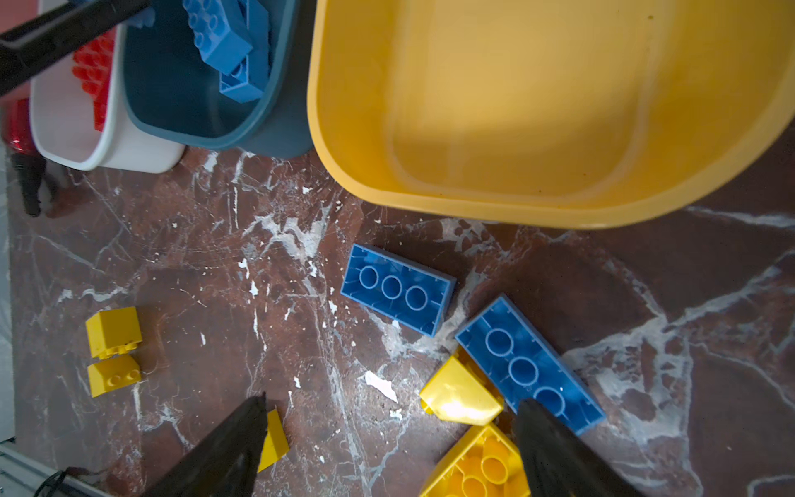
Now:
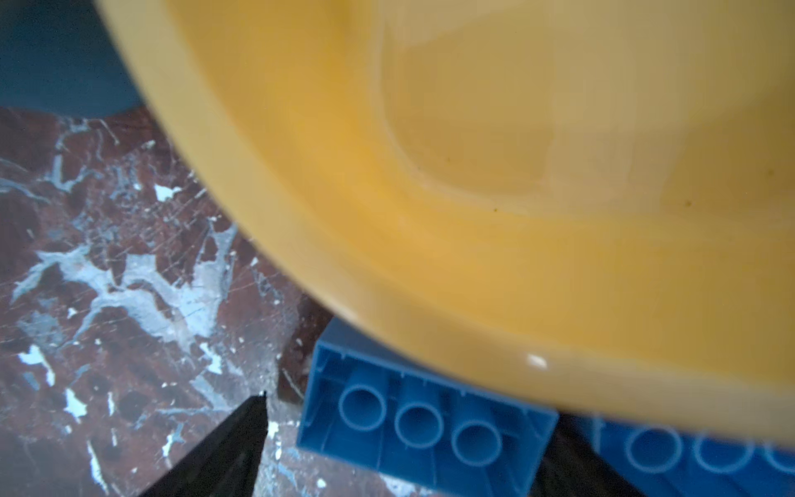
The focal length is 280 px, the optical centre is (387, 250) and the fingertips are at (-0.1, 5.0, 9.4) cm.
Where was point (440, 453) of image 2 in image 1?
[401, 304]
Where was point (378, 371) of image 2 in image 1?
[376, 259]
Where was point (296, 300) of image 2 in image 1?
[352, 240]
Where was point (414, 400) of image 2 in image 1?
[390, 274]
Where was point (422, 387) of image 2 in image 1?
[394, 268]
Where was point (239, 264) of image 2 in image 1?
[330, 222]
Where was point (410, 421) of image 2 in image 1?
[388, 284]
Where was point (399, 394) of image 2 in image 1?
[384, 271]
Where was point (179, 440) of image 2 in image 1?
[292, 311]
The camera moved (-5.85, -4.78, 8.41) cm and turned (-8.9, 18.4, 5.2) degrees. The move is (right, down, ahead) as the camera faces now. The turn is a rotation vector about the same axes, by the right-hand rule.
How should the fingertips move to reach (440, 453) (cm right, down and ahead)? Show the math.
Match in image 1: (401, 304)
Lens distortion: small
Without the rotation = (401, 304) rotated by (8.9, -18.4, -5.2) degrees = (313, 263)
Disparity in y = 263 − 453 = -190 px
Pixels from centre = 263 − 250 = 13 px
Depth = (focal length × move down − pixels from centre × move ahead) / disparity = (280 × (-4.78) − 13 × 8.41) / (-190) = (-1338.4 − 109.33) / (-190) = -1447.73 / (-190) = 7.6 cm
Right of the camera ≈ 1.4 cm
Down from the camera ≈ 5.2 cm
From the fingertips = (right, down, depth) − fingertips = (1.4, 5.2, 7.6) − (-0.1, 5.0, 9.4) = (1.5, 0.2, -1.8) cm
Is that point where the fingertips would close? yes
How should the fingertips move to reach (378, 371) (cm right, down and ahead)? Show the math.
Match in image 1: (376, 259)
Lens distortion: small
Without the rotation = (376, 259) rotated by (8.9, -18.4, -5.2) degrees = (280, 219)
Disparity in y = 219 − 371 = -152 px
Pixels from centre = 219 − 250 = -31 px
Depth = (focal length × move down − pixels from centre × move ahead) / disparity = (280 × (-4.78) − (-31) × 8.41) / (-152) = (-1338.4 − (-260.71)) / (-152) = -1077.69 / (-152) = 7.1 cm
Right of the camera ≈ -0.2 cm
Down from the camera ≈ 2.9 cm
From the fingertips = (right, down, depth) − fingertips = (-0.2, 2.9, 7.1) − (-0.1, 5.0, 9.4) = (-0.1, -2.1, -2.3) cm
Is that point where the fingertips would close? no
